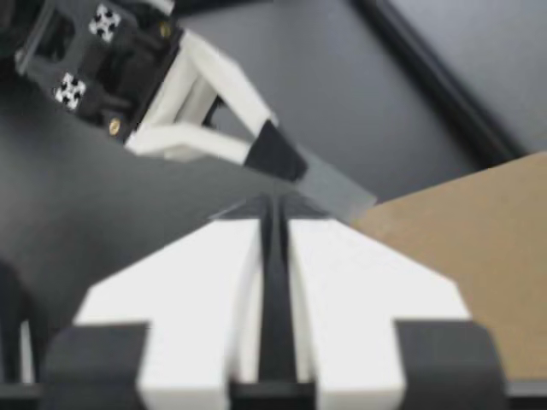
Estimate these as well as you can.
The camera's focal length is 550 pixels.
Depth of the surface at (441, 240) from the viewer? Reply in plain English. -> Close to 308 millimetres.
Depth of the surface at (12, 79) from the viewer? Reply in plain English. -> Close to 543 millimetres.
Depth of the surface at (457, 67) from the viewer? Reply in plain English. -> Close to 554 millimetres.
